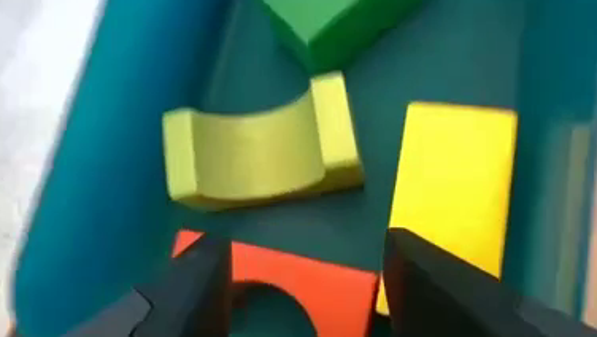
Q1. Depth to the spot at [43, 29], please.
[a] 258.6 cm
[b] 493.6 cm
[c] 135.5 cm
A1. c

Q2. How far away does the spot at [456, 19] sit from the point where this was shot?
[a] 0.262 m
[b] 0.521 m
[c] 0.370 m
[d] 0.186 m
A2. d

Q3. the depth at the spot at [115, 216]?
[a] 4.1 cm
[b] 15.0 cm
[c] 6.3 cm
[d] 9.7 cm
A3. b

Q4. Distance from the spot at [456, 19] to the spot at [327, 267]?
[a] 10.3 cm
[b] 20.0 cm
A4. a

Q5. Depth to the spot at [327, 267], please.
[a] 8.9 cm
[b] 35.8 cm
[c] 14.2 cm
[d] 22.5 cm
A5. c

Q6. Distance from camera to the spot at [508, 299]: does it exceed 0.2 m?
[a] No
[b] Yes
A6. a

